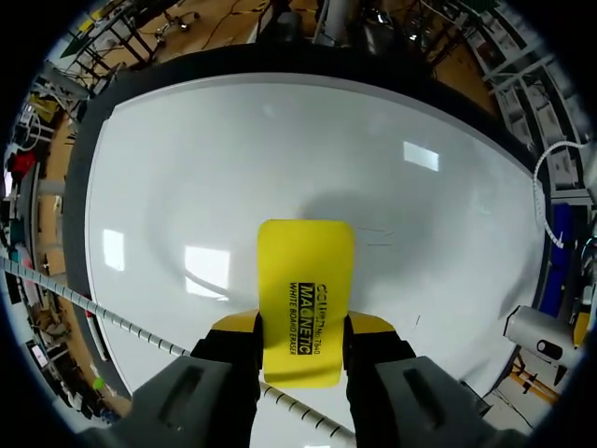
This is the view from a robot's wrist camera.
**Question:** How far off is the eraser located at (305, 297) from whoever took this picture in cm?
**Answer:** It's about 9.0 cm away.

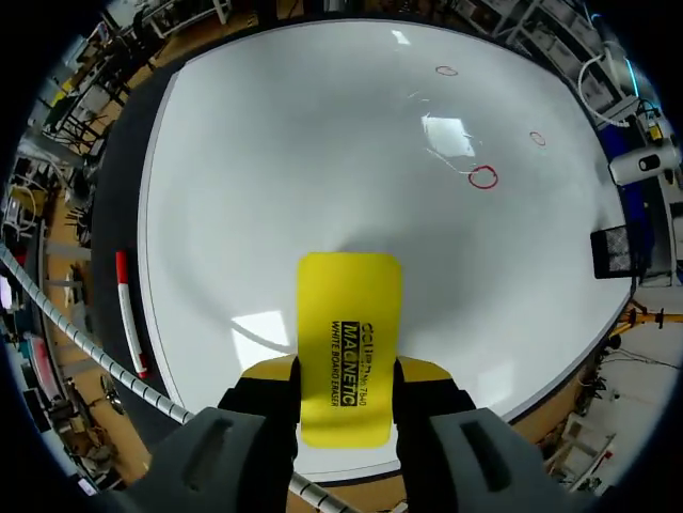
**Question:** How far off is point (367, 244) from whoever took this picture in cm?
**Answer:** It's about 16.8 cm away.

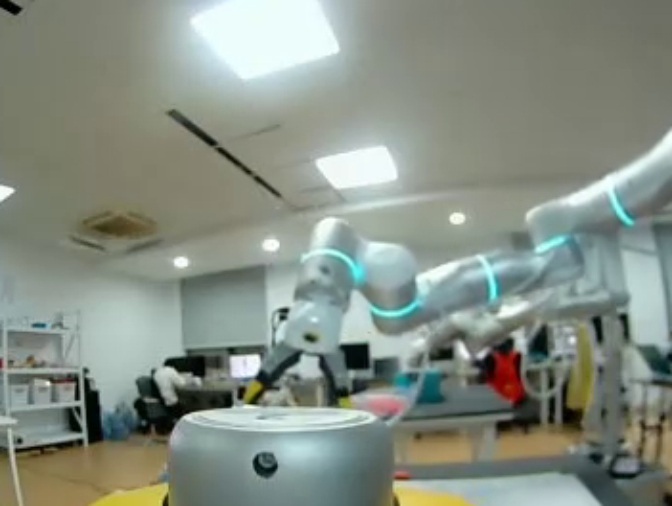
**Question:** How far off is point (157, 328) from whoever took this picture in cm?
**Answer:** It's about 538.2 cm away.

